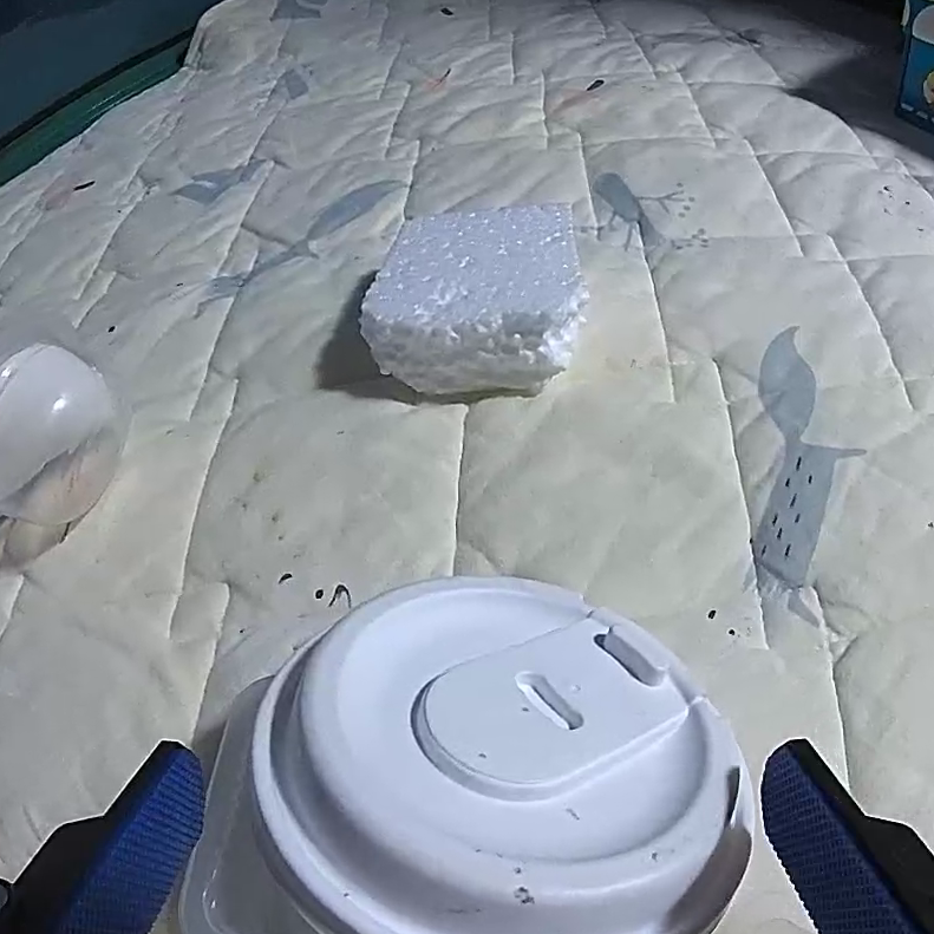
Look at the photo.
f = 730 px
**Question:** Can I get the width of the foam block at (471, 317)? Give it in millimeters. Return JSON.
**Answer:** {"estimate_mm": 66}

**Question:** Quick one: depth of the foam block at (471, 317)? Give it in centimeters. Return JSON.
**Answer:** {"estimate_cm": 19.3}

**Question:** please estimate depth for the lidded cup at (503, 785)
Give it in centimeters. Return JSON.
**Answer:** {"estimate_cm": 10.5}

